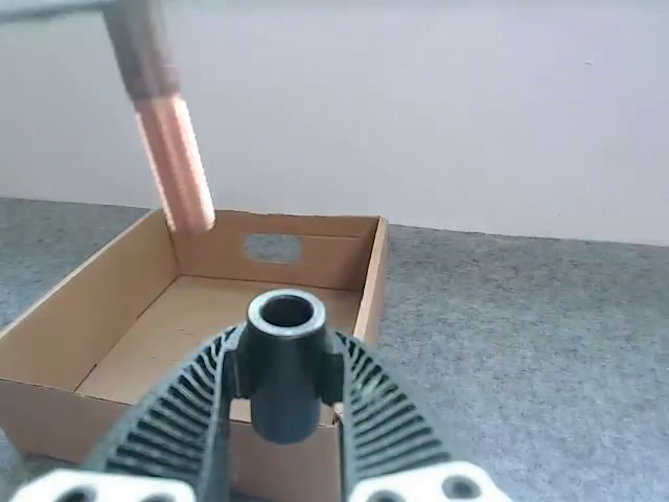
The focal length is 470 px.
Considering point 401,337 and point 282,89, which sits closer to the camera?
point 401,337

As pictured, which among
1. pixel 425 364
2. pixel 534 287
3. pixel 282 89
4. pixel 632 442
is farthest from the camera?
pixel 282 89

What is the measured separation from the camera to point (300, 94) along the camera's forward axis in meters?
0.447

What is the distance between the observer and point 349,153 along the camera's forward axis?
0.464m

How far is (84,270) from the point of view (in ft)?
0.998

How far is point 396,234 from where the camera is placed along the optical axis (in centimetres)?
47.1

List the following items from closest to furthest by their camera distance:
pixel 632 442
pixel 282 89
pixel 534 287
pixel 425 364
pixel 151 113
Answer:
1. pixel 151 113
2. pixel 632 442
3. pixel 425 364
4. pixel 534 287
5. pixel 282 89

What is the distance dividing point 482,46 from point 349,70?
114 millimetres

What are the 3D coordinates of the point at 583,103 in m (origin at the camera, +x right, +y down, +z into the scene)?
(0.198, -0.122, 0.389)

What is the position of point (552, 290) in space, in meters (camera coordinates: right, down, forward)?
(0.168, 0.031, 0.379)

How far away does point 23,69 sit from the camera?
0.508m

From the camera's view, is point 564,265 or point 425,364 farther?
point 564,265

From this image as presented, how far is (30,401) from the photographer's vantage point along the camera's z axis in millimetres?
235

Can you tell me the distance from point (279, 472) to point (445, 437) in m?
0.160

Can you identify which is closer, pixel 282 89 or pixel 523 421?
pixel 523 421

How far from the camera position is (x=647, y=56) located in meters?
0.361

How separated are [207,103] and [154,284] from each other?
0.657 feet

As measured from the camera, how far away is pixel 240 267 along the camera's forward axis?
0.405 metres

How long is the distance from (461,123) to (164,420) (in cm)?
39.0

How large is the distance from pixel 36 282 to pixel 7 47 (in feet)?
0.899

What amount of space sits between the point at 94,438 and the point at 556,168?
1.314ft

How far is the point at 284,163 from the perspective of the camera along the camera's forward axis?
48.8cm

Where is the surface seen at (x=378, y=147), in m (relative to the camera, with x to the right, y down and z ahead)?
(0.035, -0.099, 0.454)
